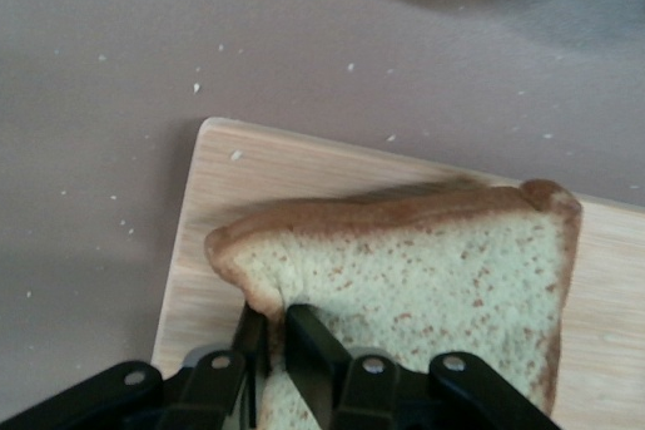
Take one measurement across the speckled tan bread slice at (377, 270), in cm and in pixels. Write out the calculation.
Physical size ≈ 12.0 cm
Endpoints: (204, 245), (566, 299)
Size in the image = √((566 - 204)² + (299 - 245)²) = 366 px
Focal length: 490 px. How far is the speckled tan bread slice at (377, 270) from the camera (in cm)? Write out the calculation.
Depth = focal length · physical size / size in the image = 490 · 12.0 / 366 = 16.1 cm
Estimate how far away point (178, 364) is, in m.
0.175
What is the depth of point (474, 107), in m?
0.187
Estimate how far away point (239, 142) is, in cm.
16.3
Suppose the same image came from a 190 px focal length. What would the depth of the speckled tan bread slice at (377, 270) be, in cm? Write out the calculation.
Depth = focal length · physical size / size in the image = 190 · 12.0 / 366 = 6.2 cm
